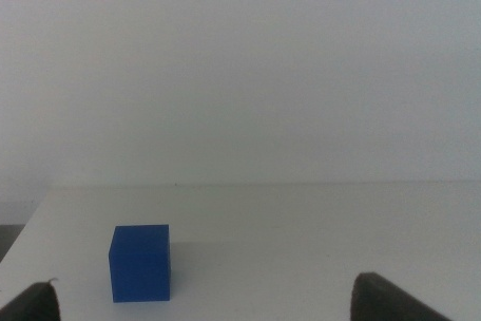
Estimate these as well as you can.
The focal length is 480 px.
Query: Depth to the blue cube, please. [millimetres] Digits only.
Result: 405
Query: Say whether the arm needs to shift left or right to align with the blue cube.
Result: left
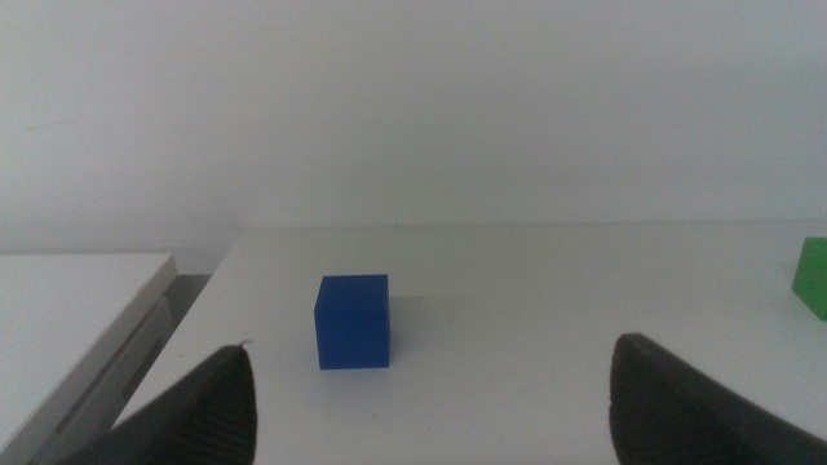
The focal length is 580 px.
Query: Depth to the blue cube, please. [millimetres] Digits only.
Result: 402
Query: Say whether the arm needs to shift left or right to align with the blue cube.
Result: left
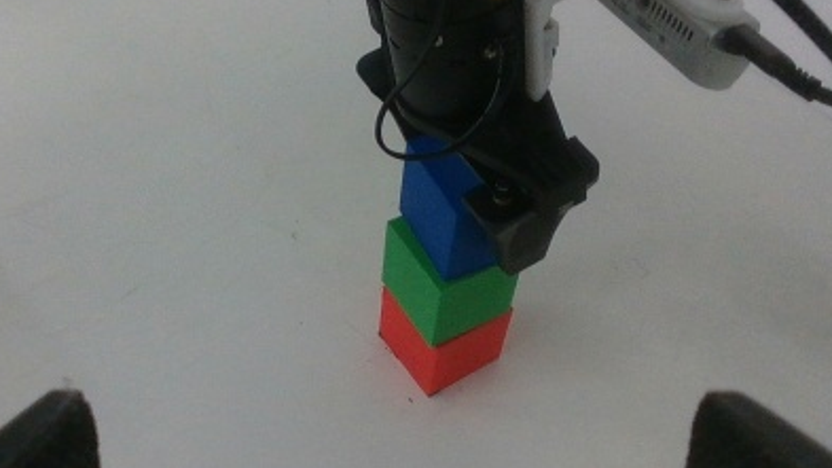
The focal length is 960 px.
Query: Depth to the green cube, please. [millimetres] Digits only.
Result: 469
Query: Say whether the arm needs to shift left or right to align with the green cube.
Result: right
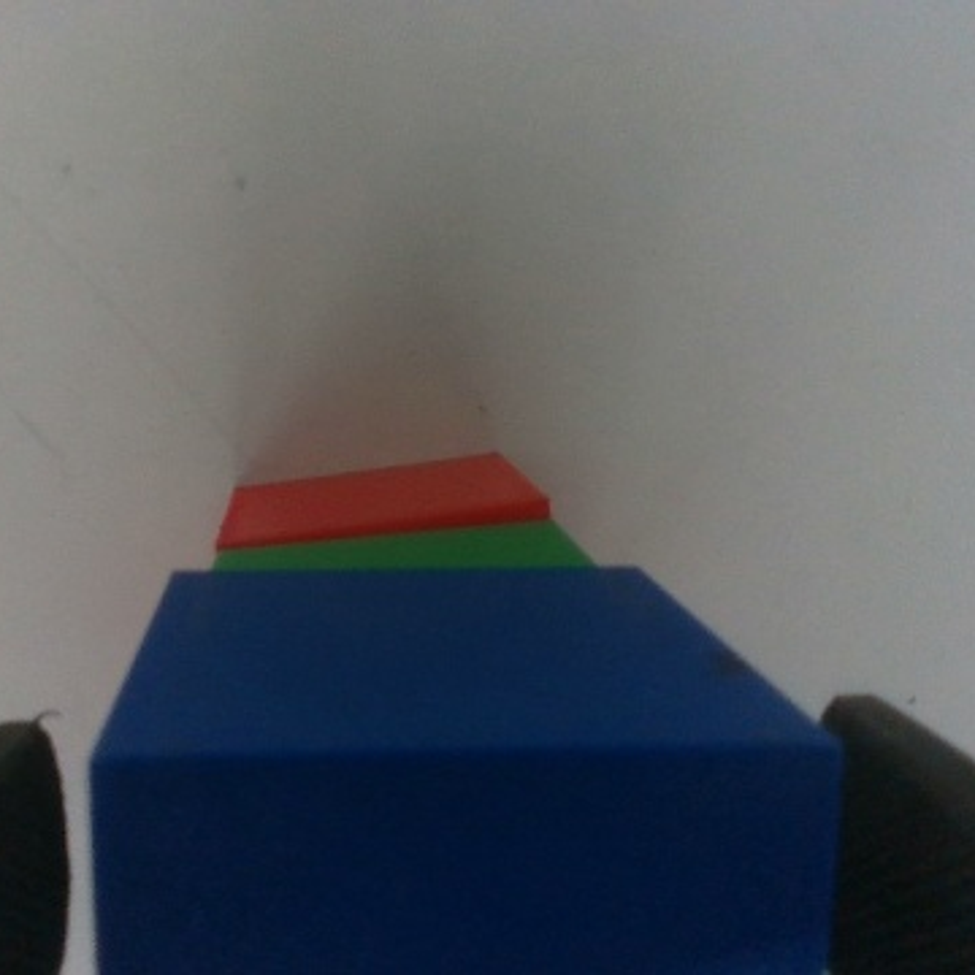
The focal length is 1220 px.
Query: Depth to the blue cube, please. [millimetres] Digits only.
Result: 98
